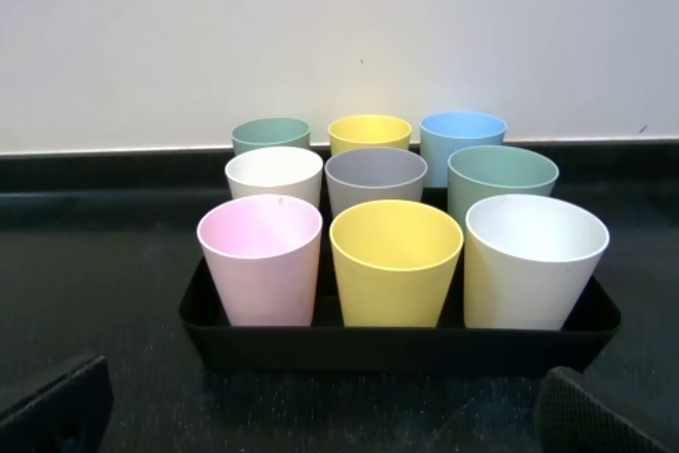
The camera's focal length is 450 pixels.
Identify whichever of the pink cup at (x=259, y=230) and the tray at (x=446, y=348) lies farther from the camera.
the pink cup
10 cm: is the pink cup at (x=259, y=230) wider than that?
nope
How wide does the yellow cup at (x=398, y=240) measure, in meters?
0.066 m
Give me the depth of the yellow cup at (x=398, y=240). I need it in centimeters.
29.8 cm
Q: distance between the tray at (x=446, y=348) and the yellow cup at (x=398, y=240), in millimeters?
76 mm
